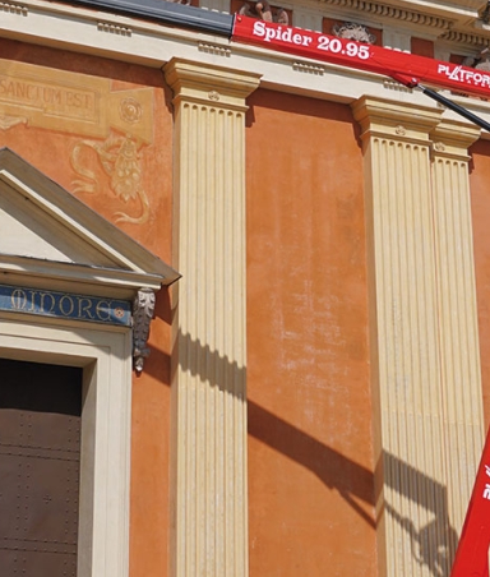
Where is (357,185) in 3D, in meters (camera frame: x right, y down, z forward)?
(1.33, -1.21, 16.98)

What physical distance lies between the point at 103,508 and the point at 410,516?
11.3 ft

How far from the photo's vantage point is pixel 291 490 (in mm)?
15439

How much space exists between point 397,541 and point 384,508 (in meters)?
0.39

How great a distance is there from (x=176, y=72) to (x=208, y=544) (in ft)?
17.3

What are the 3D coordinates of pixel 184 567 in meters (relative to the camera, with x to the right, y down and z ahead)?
(-0.61, 2.81, 14.35)

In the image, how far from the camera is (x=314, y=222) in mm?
16621

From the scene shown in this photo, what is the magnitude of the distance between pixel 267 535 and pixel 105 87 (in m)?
5.23

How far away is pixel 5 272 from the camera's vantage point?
47.9ft

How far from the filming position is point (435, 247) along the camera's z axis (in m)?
17.1

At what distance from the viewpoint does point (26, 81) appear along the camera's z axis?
1554cm

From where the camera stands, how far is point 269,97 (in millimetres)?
16871

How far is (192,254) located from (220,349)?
1079mm

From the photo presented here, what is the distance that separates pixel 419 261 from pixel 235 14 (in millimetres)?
3524

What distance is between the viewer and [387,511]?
15.6 meters

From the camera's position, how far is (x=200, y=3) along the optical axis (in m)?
16.6

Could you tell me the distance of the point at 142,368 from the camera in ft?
49.5

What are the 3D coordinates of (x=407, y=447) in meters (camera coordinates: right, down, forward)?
(1.80, 1.76, 15.88)
